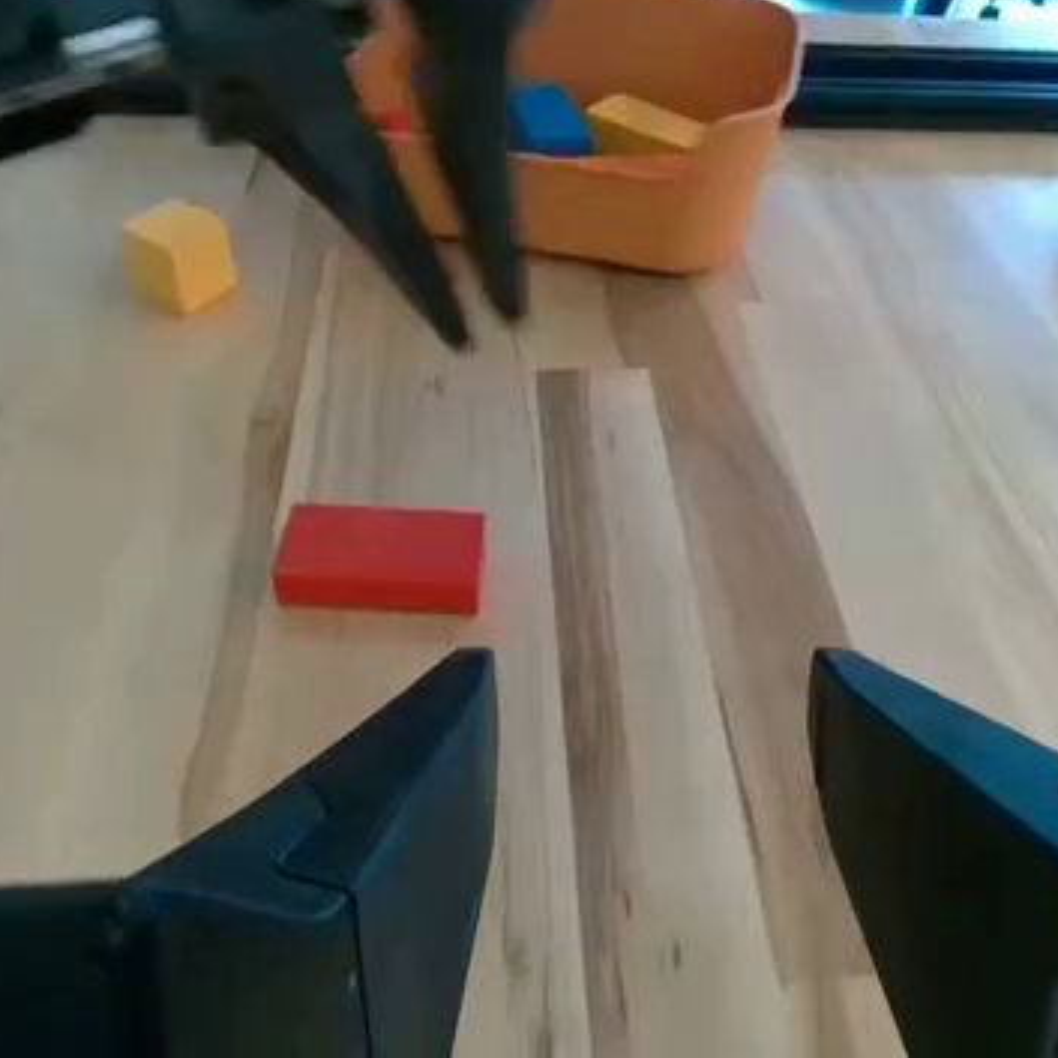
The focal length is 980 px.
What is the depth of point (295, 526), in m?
0.297
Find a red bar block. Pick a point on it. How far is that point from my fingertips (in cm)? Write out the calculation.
Where the fingertips would meet: pixel (668, 689), depth ~ 10.9 cm
Red bar block: pixel (382, 558), depth ~ 28.9 cm
Forward = object depth - fingertip depth = 28.9 - 10.9 = 18.0 cm
Right of the fingertips ~ -6.7 cm
Down from the fingertips ~ -0.8 cm
Straight-line distance = sqrt(forward**2 + right**2 + down**2) = sqrt(18.0**2 + (-6.7)**2 + (-0.8)**2) = 19.2 cm
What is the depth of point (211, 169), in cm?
47.4
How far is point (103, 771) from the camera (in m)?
0.249
